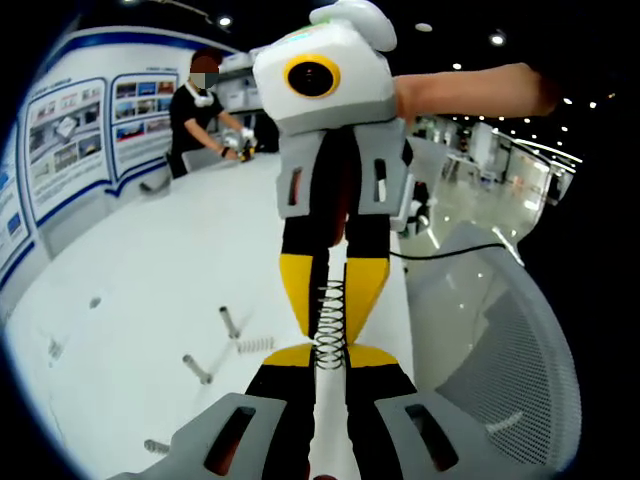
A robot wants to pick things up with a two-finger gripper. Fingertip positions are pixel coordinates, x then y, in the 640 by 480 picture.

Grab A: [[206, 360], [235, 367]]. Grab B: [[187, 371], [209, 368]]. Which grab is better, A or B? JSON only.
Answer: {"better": "B", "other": "finger_hits_object"}

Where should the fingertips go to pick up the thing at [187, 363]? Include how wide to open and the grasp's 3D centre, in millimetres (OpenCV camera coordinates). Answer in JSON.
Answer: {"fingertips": [[188, 380], [207, 362]], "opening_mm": 35, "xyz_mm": [-142, 143, 178]}

